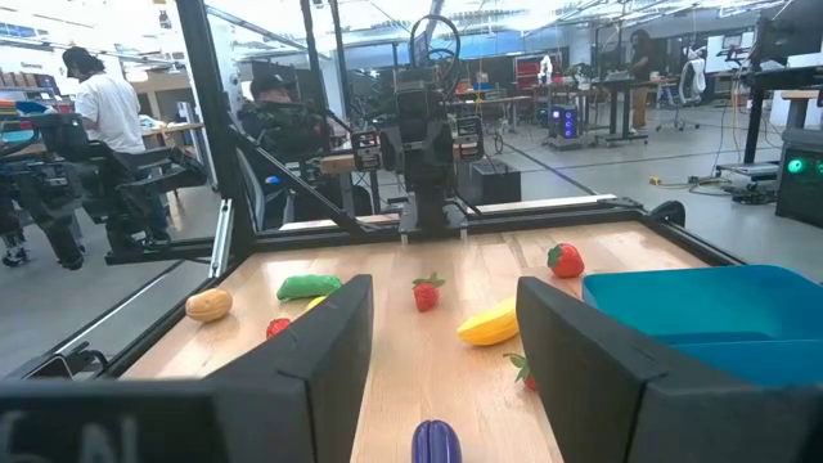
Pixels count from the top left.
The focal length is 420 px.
**When rendering a z-buffer whose values increase with distance from the camera, which has the smaller value, the purple eggplant or the red strawberry near 427,293?**
the purple eggplant

**If detections are sorted by top-left-origin y in ascending order, which comes first, the purple eggplant or the red strawberry near 427,293?**
the red strawberry

**Using top-left origin pixel coordinates, which of the red strawberry near 427,293 or the purple eggplant has the minimum vertical coordinate?**
the red strawberry

